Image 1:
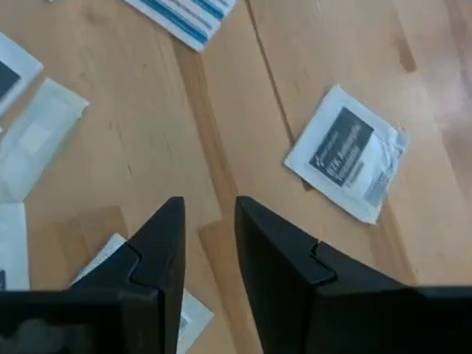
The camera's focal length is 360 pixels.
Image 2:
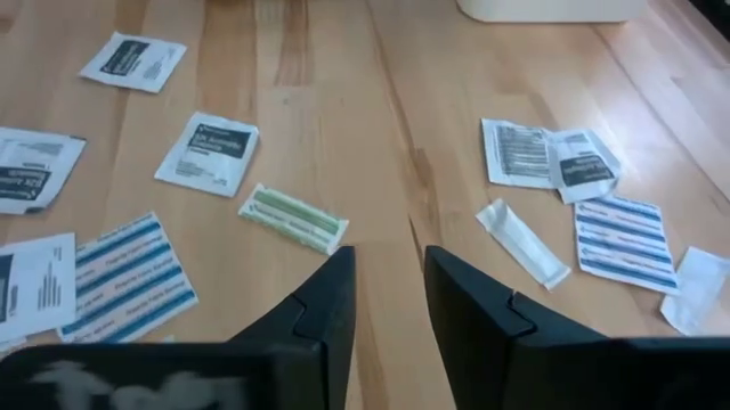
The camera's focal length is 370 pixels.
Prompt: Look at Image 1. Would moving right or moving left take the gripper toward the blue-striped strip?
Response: Left

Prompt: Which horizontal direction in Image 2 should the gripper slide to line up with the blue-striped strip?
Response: Left

